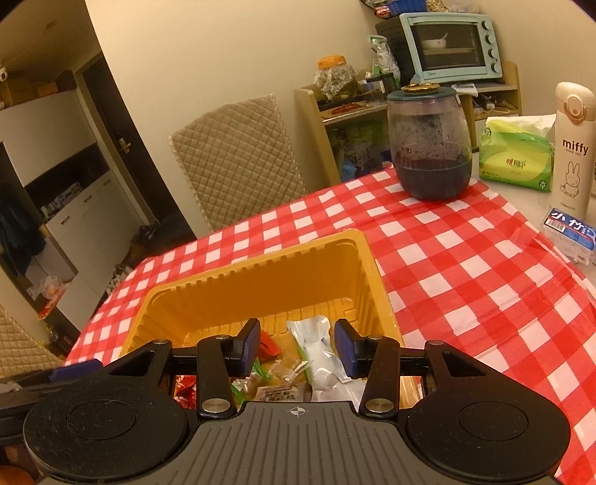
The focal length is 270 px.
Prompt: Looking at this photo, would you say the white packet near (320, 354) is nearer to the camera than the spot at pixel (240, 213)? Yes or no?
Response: yes

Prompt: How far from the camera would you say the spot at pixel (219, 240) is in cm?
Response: 50.3 cm

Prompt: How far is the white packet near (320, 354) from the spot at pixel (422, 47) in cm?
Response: 108.1 cm

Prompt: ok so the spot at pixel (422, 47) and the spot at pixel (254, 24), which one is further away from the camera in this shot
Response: the spot at pixel (254, 24)

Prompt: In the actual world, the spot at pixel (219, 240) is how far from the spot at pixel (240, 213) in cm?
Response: 62.5 cm

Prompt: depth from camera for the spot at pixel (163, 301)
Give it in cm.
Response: 32.0 cm

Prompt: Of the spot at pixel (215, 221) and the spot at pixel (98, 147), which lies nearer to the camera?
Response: the spot at pixel (215, 221)

